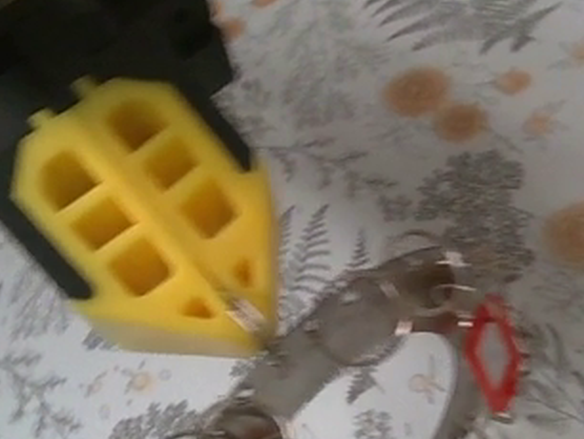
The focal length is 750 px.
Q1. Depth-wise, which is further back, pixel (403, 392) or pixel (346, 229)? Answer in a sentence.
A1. Comparing pixel (403, 392) with pixel (346, 229), the object at greater depth is pixel (346, 229).

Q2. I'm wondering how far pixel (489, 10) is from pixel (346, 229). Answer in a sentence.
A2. Measured point to point, pixel (346, 229) and pixel (489, 10) are 0.180 metres apart.

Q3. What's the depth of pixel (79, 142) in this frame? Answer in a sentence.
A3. The distance from the camera to pixel (79, 142) is 0.159 metres.

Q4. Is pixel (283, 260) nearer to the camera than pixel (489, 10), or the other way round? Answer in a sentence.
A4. Between pixel (489, 10) and pixel (283, 260), the lens is nearest to pixel (283, 260).

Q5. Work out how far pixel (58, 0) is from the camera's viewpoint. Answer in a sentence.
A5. From where the picture was taken, pixel (58, 0) is about 0.168 metres away.

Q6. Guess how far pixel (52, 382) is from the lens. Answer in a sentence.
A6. The camera is separated from pixel (52, 382) by 0.402 metres.

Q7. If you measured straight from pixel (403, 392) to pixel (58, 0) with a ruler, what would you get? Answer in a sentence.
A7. As the crow flies, pixel (403, 392) to pixel (58, 0) is 0.221 metres.

